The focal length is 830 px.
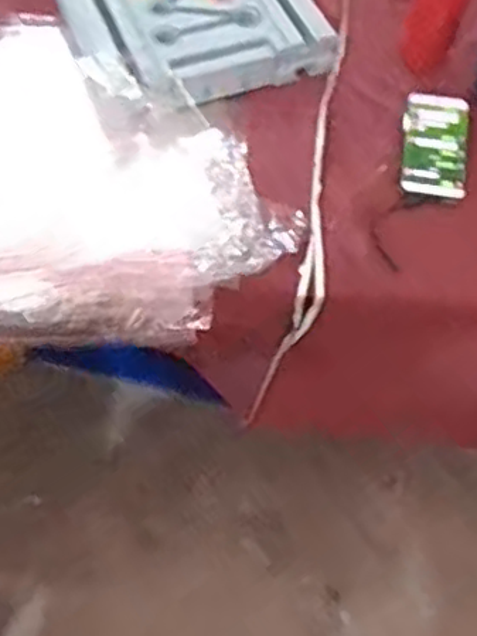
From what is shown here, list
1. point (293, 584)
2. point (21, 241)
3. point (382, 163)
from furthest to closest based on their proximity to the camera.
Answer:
point (293, 584)
point (382, 163)
point (21, 241)

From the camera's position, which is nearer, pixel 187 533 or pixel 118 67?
pixel 118 67

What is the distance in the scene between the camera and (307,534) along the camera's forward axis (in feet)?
4.948

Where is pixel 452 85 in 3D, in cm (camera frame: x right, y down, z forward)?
(28.2, -30.8, 109.9)

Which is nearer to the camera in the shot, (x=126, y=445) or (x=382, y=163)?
(x=382, y=163)

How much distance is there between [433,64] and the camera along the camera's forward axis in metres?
1.101

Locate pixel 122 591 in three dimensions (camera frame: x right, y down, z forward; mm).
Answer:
(-212, 494, 1524)

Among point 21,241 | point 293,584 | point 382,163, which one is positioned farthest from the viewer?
point 293,584

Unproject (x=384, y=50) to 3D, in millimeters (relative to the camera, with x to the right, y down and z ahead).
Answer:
(198, -364, 1119)

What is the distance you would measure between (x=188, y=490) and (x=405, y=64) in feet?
2.773

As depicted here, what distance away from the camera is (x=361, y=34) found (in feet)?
3.696

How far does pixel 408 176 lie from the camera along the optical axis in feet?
3.301

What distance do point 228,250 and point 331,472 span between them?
2.344ft

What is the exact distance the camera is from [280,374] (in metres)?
1.073

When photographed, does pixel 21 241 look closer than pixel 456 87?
Yes

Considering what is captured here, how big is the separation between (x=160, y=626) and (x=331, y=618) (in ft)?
0.999

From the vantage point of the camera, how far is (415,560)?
155.2 centimetres

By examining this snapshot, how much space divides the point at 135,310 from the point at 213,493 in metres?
0.710

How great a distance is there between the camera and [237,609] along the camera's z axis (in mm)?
1503

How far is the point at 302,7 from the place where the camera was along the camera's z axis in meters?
1.070

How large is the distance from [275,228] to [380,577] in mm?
761

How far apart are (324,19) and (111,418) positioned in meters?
0.830

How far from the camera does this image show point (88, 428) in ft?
5.075
